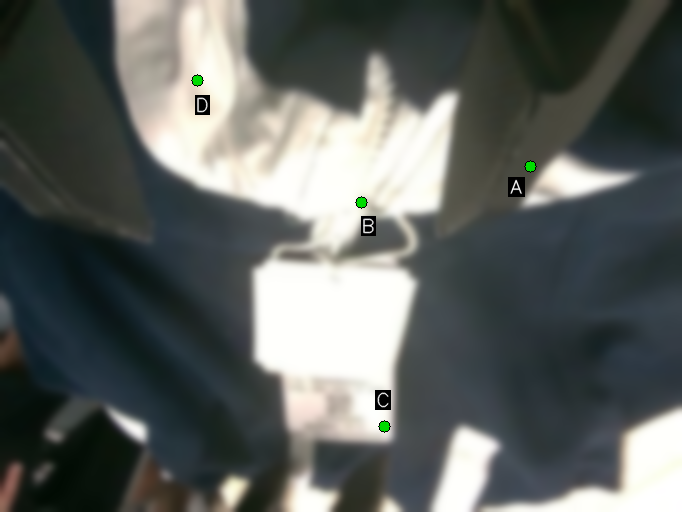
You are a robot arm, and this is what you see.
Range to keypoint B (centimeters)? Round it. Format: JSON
{"estimate_cm": 13}
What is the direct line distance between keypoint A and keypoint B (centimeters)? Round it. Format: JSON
{"estimate_cm": 7}
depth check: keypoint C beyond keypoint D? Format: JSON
{"estimate": true}
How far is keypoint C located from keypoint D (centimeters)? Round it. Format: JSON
{"estimate_cm": 17}
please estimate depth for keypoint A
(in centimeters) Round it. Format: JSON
{"estimate_cm": 7}
